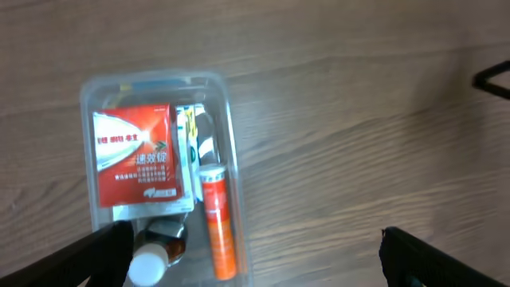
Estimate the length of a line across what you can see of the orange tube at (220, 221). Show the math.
True size ≈ 2.7 cm
Opposite edges: (207, 224), (230, 220)
Size in pixels = √((230 − 207)² + (224 − 220)²) = 23 px
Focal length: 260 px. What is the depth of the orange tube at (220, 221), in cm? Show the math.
Distance from the camera = focal length × true size ÷ size in pixels = 260 × 2.7 ÷ 23 = 30.5 cm
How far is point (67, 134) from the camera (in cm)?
31.0
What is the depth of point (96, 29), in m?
0.322
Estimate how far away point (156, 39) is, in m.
0.335
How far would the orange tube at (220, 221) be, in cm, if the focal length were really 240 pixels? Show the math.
Distance from the camera = focal length × true size ÷ size in pixels = 240 × 2.7 ÷ 23 = 28.2 cm
